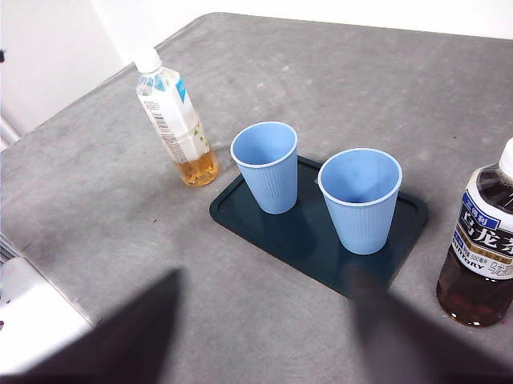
> Should the jaws be shifted right to match up with the dark tea bottle at <474, 287>? Reply YES or NO.
YES
> Can you tell how far the dark tea bottle at <474, 287> is from the camera? [cm] Tell me briefly.
Its depth is about 30.9 cm.
> To line the hand up with the white cap at <148, 62>, how far left or right, and how far up or down? [cm] Tell me briefly.
Adjust 14.1 cm to the left and 5.8 cm up.
> Quick check: fingertips to the white cap at <148, 62>, along the approach axis, how far? [cm] Tell me briefly.
Around 37.3 cm forward.
